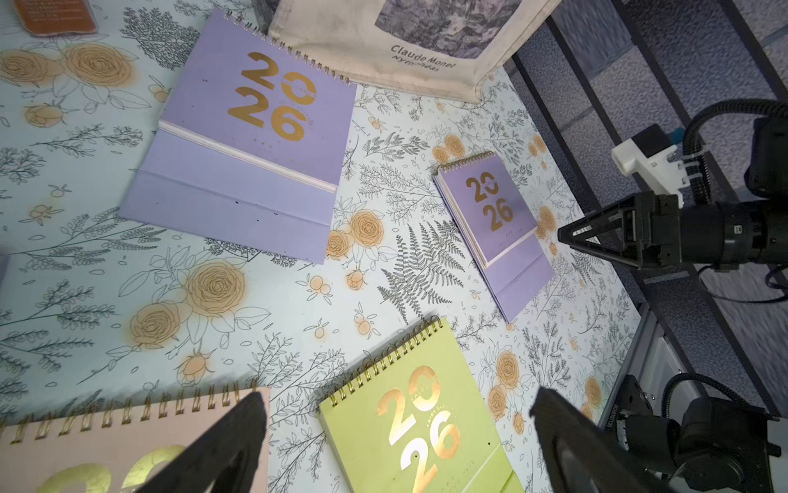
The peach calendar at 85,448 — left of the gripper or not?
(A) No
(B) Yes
B
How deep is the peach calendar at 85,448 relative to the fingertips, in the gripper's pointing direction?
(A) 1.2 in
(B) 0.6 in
A
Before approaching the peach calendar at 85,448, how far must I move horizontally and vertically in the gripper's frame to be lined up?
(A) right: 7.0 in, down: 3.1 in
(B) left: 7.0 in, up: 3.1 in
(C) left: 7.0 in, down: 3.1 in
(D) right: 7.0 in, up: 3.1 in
C
